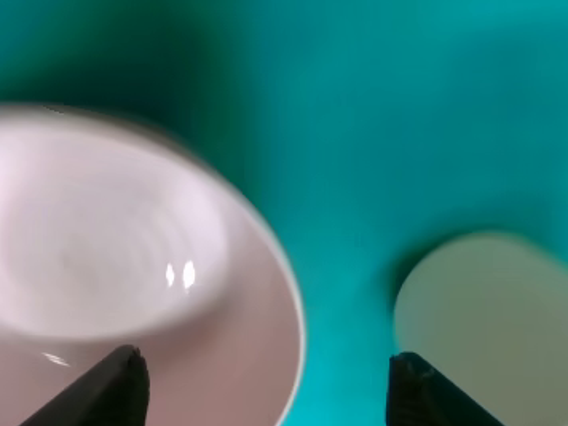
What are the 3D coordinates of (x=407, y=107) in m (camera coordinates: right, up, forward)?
(0.039, 0.034, 0.164)

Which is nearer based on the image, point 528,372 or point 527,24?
point 528,372

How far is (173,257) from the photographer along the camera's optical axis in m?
0.174

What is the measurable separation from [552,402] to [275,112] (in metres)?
0.105

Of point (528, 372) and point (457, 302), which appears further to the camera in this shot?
point (457, 302)

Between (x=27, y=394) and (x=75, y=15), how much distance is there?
0.405ft

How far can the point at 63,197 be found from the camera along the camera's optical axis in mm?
161

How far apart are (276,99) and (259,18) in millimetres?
25

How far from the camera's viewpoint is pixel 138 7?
144 mm

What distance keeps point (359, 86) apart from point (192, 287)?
8.7 cm

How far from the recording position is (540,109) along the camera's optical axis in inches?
6.68

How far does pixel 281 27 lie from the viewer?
0.151m

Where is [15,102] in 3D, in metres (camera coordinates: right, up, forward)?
(-0.081, 0.033, 0.151)

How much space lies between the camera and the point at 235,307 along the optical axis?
17.3cm

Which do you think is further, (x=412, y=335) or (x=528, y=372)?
(x=412, y=335)

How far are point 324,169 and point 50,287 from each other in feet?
0.323

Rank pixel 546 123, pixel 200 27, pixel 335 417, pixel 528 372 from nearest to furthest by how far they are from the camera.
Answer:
pixel 528 372 < pixel 200 27 < pixel 546 123 < pixel 335 417

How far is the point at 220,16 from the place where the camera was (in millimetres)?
148

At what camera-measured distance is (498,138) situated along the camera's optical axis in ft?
0.564

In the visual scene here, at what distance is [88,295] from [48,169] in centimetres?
4.5

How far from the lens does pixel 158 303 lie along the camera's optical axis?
0.179 m

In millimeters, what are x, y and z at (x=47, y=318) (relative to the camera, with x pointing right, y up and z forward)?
(-79, -35, 171)

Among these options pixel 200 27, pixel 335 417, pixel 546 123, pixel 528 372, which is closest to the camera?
pixel 528 372
